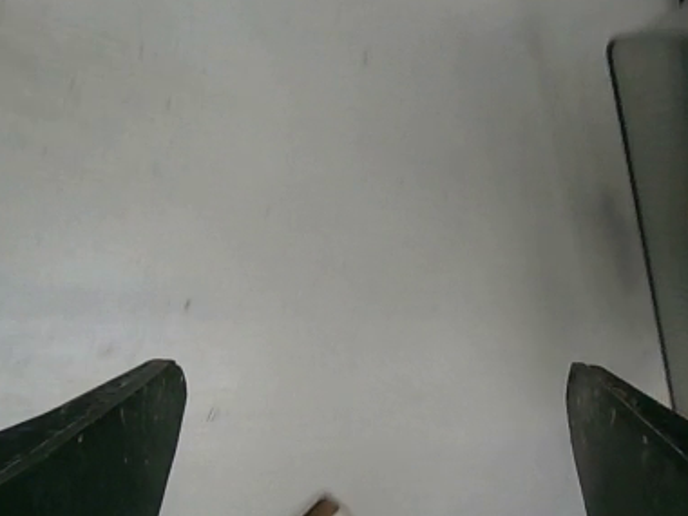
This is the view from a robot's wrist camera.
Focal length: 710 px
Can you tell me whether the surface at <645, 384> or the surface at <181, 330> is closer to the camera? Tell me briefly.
the surface at <181, 330>

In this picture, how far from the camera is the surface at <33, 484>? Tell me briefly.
Looks like 9.2 cm.

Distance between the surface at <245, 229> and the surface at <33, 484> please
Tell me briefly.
Roughly 18.1 cm.

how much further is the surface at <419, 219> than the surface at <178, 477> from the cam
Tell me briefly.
The surface at <419, 219> sits 4.9 cm further back.

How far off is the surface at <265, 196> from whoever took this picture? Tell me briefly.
Maybe 27.2 cm.

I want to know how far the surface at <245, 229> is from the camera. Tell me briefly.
It's roughly 26.9 cm from the lens.

